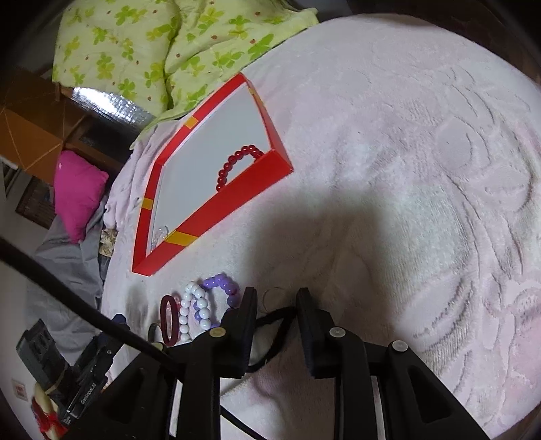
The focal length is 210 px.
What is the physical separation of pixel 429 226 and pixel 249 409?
0.579ft

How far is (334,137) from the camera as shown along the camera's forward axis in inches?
6.34

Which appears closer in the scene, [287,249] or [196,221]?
[287,249]

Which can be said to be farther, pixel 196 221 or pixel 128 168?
pixel 128 168

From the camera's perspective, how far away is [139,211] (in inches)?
18.65

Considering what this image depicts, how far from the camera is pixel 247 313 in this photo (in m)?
0.096

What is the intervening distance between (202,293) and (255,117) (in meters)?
0.213

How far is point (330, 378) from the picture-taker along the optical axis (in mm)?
100

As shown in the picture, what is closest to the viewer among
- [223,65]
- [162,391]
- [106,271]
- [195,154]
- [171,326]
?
[162,391]

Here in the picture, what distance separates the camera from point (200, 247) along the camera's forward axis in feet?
0.695

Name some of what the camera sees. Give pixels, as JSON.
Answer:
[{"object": "black hair tie", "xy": [270, 333]}]

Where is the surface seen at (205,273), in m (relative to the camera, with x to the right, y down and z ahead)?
(-0.067, 0.034, 0.193)

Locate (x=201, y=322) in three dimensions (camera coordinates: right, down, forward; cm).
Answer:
(-6.4, 7.4, 16.6)

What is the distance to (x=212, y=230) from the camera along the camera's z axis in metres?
0.207

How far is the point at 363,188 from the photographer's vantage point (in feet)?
0.422

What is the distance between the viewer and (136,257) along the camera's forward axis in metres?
0.270

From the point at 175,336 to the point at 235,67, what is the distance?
0.639 meters

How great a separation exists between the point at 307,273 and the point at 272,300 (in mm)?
32
